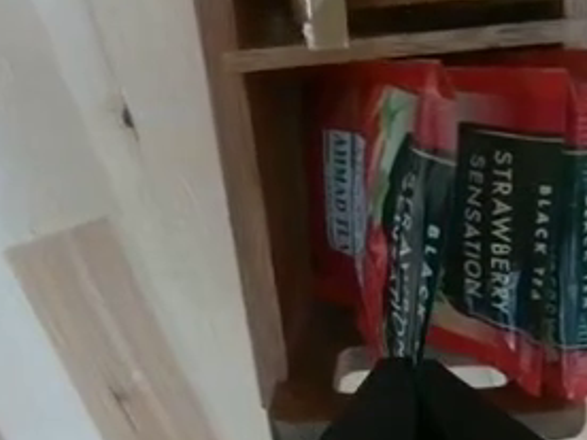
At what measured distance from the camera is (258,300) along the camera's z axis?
0.155 meters

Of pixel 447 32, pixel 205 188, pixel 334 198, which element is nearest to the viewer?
pixel 447 32

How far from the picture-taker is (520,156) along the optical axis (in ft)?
0.419

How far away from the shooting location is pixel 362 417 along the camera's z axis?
0.081m

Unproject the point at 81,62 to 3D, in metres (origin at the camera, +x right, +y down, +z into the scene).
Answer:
(-0.058, -0.043, 0.198)

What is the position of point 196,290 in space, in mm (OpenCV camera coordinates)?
(-29, 22, 215)

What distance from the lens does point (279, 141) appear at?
6.11 inches

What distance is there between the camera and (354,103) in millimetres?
144

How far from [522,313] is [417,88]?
0.051 metres

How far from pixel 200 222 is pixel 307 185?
5.3cm

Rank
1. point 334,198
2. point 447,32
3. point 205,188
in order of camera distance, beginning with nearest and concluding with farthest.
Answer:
1. point 447,32
2. point 334,198
3. point 205,188

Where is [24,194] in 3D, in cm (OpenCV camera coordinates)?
(-8.0, -0.7, 21.4)

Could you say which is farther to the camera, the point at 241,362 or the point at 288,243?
the point at 241,362

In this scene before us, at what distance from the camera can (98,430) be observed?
0.238m

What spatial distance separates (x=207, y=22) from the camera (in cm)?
14.2

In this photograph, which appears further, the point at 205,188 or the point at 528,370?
the point at 205,188

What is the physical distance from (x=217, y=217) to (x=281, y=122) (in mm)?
58

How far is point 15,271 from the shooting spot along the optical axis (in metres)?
0.223

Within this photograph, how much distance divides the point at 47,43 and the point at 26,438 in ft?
0.447

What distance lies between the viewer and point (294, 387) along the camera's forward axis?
157 mm

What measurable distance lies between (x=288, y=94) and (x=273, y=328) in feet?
0.173

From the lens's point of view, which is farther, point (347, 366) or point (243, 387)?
point (243, 387)

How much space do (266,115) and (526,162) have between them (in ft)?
0.182
